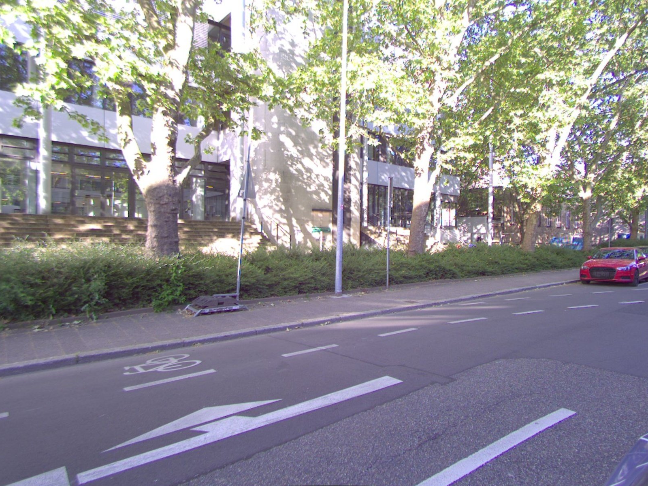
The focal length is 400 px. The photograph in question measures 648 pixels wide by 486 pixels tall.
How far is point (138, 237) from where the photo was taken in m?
9.71

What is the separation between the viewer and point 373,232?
23.0m

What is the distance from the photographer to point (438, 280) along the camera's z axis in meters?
13.5

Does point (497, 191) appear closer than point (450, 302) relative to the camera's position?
No

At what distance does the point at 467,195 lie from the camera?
44.4m

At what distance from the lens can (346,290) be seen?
36.0 feet

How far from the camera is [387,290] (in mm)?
11489

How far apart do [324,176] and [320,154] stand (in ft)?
3.47

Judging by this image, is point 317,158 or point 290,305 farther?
point 317,158

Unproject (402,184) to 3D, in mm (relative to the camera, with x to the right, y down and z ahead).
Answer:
(6272, -4484, 31930)

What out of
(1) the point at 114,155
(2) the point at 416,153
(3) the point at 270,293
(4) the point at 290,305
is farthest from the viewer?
(1) the point at 114,155

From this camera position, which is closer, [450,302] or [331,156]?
[450,302]

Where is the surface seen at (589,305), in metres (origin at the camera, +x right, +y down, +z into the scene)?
(6.23, 1.42, 9.35)

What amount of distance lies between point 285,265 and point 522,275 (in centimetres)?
1104

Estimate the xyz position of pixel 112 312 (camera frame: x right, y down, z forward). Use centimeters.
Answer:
(-381, 120, 731)

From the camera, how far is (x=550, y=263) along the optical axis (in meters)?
19.4

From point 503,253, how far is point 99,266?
15548mm

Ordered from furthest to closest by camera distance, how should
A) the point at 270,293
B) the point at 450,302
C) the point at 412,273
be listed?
1. the point at 412,273
2. the point at 450,302
3. the point at 270,293

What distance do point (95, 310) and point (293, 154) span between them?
13.7 m

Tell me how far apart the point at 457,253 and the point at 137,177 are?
489 inches

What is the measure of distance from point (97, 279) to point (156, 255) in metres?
1.56

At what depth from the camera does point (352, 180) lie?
865 inches

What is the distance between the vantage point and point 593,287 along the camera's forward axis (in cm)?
1364
